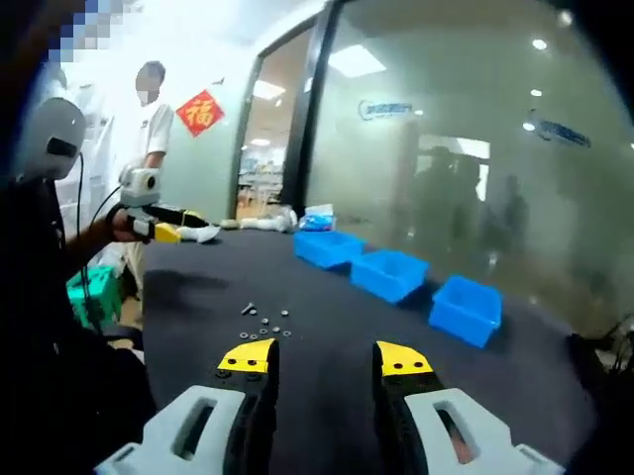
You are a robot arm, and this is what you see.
1. how far behind pixel (245,320), depth-wise, is pixel (401,282) in cm? Round it.
9cm.
2. farther from camera: pixel (191,93) or pixel (411,383)?
Pixel (191,93).
3. Camera-wise, pixel (436,296) or pixel (208,320), which is closer?
Pixel (208,320).
4. From the camera, how far is pixel (289,371) in cm? Round it.
18cm.
5. Determine the distance from pixel (191,93) to pixel (436,296). Answer in cm. Round it.
203cm.
